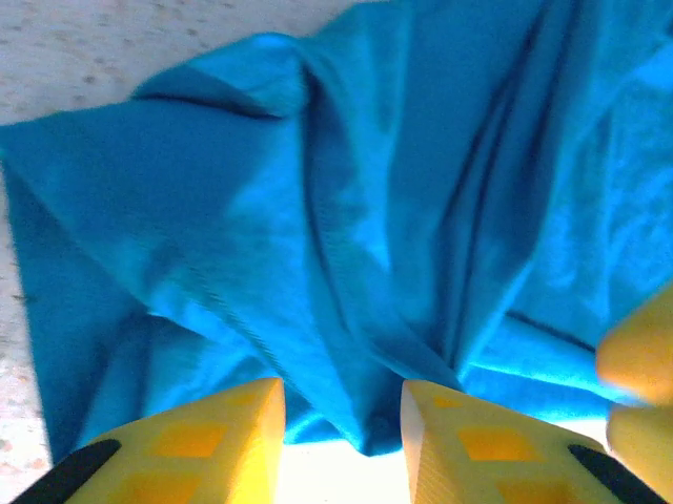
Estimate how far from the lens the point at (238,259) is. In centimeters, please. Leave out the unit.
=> 12.0
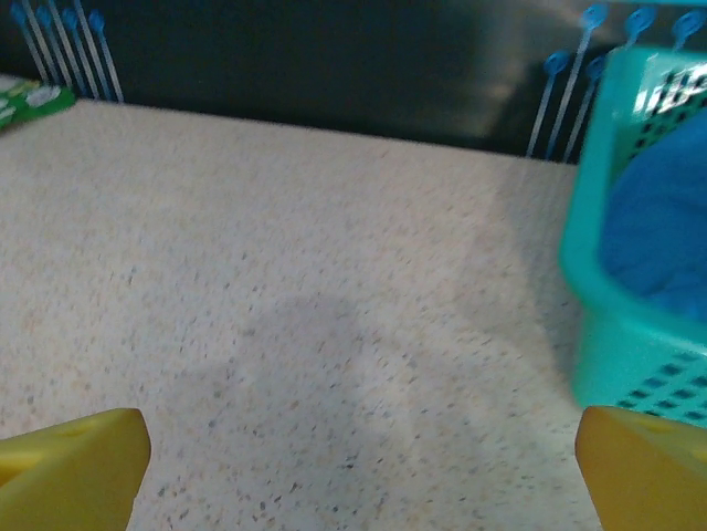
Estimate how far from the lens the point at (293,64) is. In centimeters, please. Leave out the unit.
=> 46.3
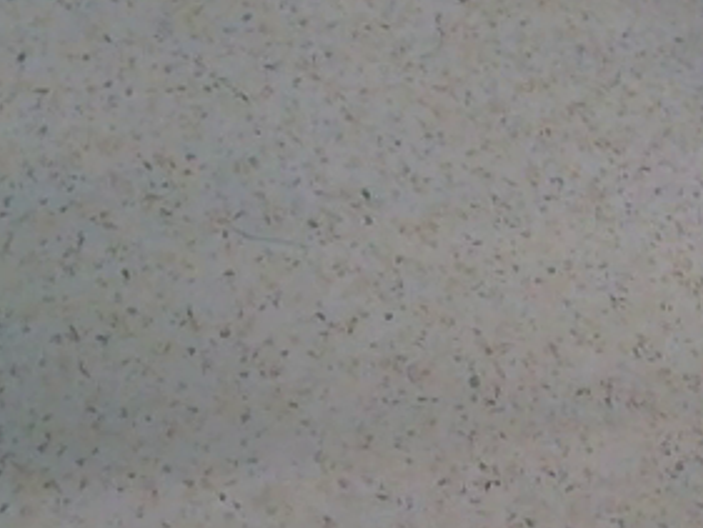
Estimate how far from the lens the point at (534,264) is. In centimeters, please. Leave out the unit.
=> 38.7
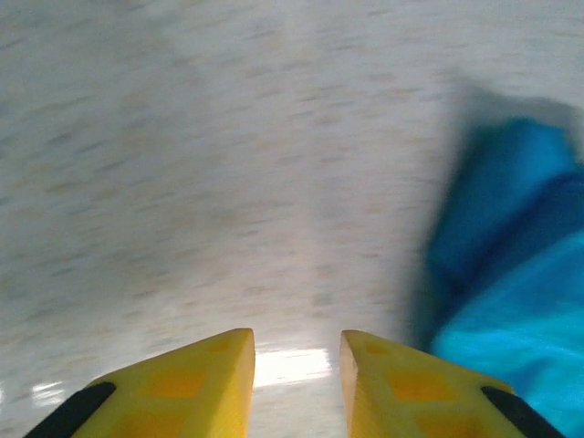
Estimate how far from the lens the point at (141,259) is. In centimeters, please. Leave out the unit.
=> 10.5
